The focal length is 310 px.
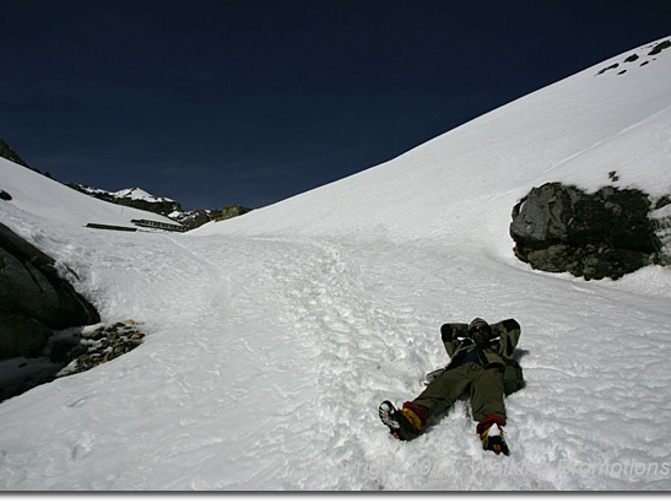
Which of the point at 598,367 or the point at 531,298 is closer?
the point at 598,367

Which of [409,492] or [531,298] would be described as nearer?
[409,492]

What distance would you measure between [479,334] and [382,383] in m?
1.62

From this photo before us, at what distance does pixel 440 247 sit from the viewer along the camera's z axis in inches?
531

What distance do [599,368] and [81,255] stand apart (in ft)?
42.1

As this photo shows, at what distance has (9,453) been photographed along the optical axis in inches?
147

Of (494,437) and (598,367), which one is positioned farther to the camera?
(598,367)

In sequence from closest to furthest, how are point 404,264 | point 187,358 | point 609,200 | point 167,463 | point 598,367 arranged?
point 167,463 < point 598,367 < point 187,358 < point 609,200 < point 404,264

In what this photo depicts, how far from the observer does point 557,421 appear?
3.60 metres

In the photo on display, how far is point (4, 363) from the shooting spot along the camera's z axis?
5.61 meters

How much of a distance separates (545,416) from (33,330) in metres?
9.17

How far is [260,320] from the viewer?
7732mm

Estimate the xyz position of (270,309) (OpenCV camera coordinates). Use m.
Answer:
(-1.82, 1.62, 8.37)

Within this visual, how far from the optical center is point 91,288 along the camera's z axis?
8246 mm

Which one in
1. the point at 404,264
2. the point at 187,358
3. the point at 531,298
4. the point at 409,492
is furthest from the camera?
the point at 404,264

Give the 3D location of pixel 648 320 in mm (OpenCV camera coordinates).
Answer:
(5541, 1235, 5685)

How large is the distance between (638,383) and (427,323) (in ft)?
10.5

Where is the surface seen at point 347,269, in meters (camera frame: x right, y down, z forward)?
(0.42, 0.66, 11.28)

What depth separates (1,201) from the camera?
11.5 meters

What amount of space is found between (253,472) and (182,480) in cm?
80

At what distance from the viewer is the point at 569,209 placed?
9449 mm

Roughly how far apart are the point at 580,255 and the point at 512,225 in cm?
249

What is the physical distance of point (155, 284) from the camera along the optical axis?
9.69 metres
